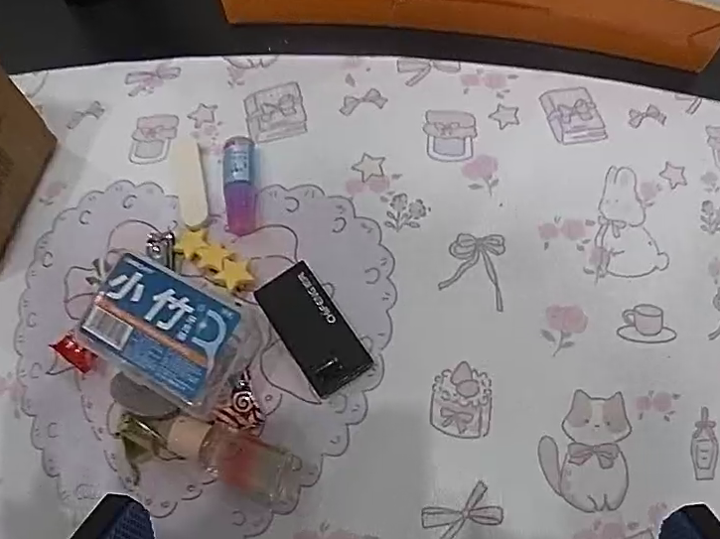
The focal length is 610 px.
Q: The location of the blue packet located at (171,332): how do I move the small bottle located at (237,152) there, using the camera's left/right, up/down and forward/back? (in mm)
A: left 16, then down 102, then back 53
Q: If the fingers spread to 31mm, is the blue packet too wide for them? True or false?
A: true
